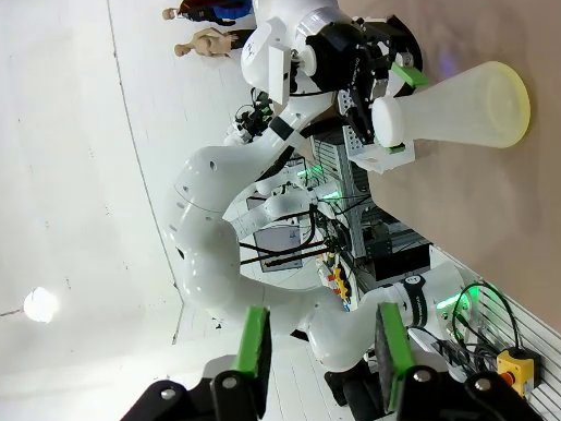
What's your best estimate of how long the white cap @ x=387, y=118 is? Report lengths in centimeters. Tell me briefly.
5.1cm.
